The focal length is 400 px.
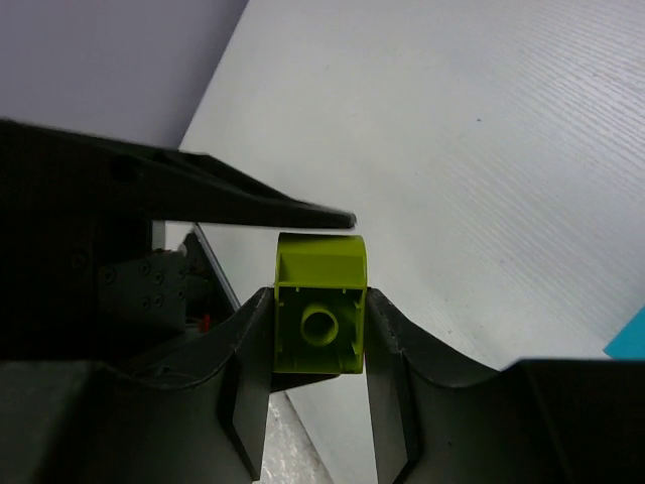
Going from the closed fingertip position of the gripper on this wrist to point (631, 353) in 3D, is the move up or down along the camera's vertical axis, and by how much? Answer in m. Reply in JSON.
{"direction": "down", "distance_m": 0.040}

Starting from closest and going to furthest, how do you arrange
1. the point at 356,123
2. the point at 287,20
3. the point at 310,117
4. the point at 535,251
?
the point at 535,251, the point at 356,123, the point at 310,117, the point at 287,20

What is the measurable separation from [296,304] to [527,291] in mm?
210

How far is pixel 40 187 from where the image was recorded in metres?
0.104

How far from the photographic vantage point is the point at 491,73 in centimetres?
31.1

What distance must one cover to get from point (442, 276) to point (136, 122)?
0.547 metres

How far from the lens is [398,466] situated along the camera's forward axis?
7.6cm

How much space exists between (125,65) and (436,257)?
0.521 meters

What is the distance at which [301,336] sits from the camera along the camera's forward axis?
13.8cm

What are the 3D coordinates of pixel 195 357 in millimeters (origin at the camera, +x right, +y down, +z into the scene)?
(-26, 25, 83)

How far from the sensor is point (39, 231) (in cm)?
11.8

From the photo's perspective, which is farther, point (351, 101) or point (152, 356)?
point (351, 101)

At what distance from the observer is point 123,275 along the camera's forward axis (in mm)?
149

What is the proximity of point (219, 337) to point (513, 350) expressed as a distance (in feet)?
0.827

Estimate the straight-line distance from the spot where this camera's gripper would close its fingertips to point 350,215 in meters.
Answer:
0.033

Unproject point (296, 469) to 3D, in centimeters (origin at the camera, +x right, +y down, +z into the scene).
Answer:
(-2.3, 23.8, 41.0)

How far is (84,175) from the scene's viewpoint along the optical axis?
0.109 m

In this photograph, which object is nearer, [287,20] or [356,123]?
[356,123]

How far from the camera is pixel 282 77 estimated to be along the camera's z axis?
19.28 inches

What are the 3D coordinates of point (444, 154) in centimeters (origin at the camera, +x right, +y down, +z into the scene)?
(10.5, -7.2, 33.1)

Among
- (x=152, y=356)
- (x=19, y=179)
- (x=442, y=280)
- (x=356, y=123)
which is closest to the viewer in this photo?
(x=19, y=179)

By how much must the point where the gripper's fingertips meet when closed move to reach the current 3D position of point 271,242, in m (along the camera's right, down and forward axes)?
(-0.056, -0.018, 0.324)

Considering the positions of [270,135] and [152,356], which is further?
[270,135]

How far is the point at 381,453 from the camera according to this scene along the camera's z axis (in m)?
0.100

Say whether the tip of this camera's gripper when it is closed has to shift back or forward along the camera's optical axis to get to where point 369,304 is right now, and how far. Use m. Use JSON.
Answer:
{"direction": "back", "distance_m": 0.022}

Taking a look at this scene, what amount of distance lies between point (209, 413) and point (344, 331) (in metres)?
0.079

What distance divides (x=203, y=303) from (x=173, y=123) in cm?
32.7
